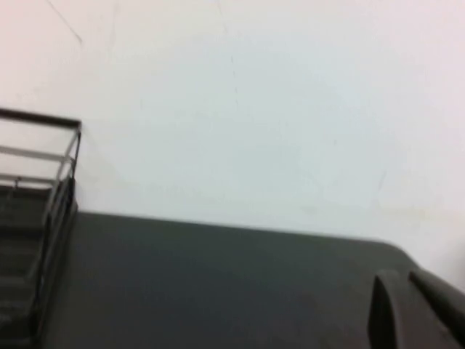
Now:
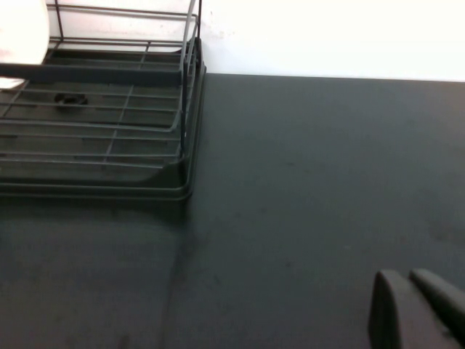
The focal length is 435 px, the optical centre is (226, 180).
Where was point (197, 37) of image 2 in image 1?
[72, 178]
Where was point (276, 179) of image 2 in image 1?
[135, 329]
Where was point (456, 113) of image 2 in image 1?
[302, 263]
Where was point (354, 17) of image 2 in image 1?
[218, 174]
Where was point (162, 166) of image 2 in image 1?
[10, 318]
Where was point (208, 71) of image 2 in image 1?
[79, 209]
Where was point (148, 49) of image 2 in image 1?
[18, 185]
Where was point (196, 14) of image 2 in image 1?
[72, 158]
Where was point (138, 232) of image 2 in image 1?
out of view
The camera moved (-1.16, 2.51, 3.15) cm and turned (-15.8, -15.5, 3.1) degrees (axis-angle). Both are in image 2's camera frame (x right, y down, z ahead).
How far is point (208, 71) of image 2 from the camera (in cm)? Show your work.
In image 1: (79, 209)
Lens distortion: small
Corrected for the turn = (79, 209) rotated by (15.8, 15.5, -3.1) degrees = (200, 93)
Shift in y = 93 - 71 = 22 px
Pixels from centre = 93 - 180 = -87 px
Depth = (focal length * move down - pixels from centre * move ahead) / shift = (435 * 2.51 - (-87) * 3.15) / 22 = (1091.85 - (-274.05)) / 22 = 1365.9 / 22 = 62.1 cm
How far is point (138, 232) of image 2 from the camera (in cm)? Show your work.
In image 1: out of view, so can't triangulate
Depth by eye: about 36.4 cm
